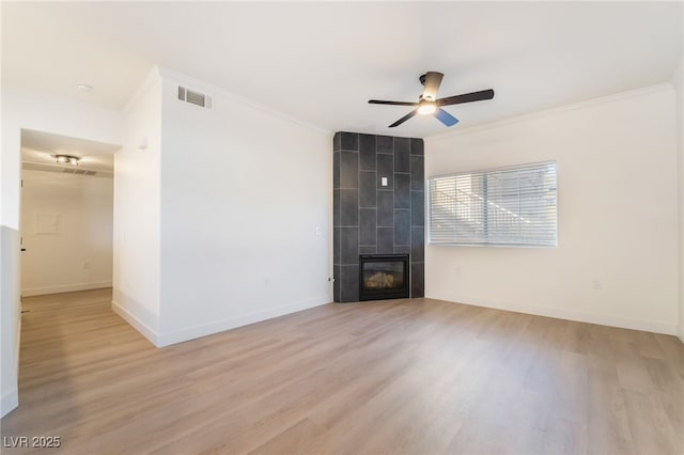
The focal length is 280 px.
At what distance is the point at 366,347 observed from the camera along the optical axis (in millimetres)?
2883

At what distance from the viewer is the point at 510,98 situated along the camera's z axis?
11.6 ft

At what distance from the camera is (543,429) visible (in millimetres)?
1689

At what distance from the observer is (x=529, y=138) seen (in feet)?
13.3

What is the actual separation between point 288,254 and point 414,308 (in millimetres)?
2087

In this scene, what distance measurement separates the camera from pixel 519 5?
207cm

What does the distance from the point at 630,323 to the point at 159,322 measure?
210 inches

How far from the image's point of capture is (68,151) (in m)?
4.24

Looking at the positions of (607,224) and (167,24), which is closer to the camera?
(167,24)

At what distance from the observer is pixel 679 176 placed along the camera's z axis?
10.3 feet

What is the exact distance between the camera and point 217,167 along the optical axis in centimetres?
336

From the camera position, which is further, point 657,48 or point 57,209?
point 57,209

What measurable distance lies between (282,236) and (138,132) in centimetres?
218

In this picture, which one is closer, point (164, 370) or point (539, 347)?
point (164, 370)

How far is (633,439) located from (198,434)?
8.22 ft

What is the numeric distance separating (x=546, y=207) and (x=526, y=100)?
1.44m

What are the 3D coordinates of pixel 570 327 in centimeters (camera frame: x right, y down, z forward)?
(279, 122, 346)

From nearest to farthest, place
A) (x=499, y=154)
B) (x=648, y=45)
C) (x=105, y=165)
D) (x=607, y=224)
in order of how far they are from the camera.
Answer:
(x=648, y=45) → (x=607, y=224) → (x=499, y=154) → (x=105, y=165)

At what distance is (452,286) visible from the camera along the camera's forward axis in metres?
4.78

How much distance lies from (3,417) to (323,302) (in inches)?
132

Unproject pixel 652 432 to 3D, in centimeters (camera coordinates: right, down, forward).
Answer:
(184, 121, 168)

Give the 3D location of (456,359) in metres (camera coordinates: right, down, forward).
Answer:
(1.06, 1.22, 2.61)

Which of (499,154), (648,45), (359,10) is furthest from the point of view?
(499,154)
